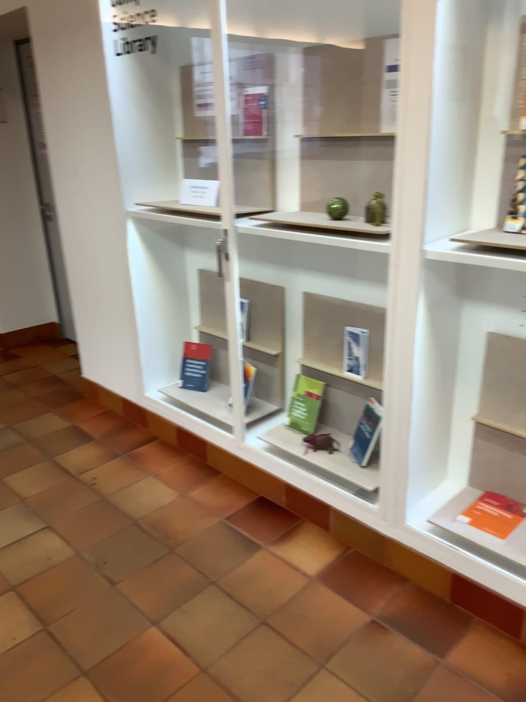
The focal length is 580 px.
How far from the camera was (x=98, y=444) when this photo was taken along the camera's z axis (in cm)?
297

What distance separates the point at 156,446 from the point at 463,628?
5.37 ft

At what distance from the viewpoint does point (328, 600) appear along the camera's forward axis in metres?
1.94

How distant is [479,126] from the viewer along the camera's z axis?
1.76m

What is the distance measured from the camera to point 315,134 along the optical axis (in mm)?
2197

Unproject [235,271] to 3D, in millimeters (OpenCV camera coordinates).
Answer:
(-105, -287, 2332)

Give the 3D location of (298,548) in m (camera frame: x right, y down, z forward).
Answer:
(0.14, 0.77, 2.20)

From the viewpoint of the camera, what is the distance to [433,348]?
2.07 meters

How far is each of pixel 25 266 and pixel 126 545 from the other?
9.25ft

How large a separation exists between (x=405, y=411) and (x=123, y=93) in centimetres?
195

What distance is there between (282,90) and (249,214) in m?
0.50

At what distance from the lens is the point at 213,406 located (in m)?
2.88

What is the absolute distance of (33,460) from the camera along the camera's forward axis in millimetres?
2852

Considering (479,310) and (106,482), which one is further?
(106,482)

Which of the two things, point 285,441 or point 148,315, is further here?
point 148,315

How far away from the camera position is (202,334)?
3141 millimetres

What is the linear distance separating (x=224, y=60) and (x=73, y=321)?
5.36ft

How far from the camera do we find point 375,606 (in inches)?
75.5

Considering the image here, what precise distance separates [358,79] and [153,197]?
126 centimetres

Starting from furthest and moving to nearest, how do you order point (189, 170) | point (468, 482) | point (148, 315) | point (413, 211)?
point (148, 315)
point (189, 170)
point (468, 482)
point (413, 211)

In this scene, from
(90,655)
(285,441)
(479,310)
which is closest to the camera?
(90,655)

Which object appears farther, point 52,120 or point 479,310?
point 52,120

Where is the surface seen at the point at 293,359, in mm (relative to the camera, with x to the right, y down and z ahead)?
(143, 73, 2668)
